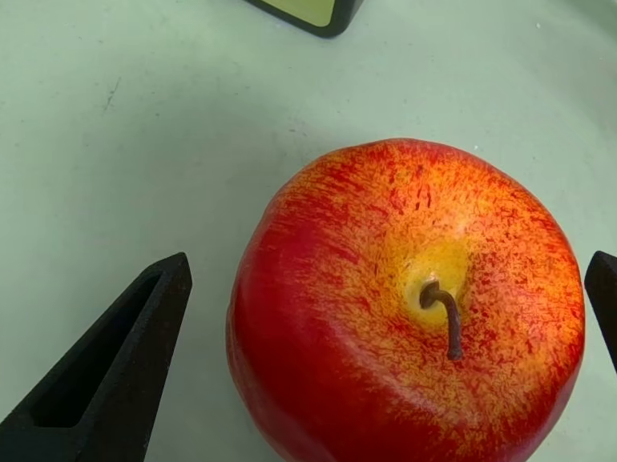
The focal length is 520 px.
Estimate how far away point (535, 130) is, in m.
0.187
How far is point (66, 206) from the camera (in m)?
0.151
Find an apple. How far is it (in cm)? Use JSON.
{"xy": [401, 319], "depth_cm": 9.2}
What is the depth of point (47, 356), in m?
0.142
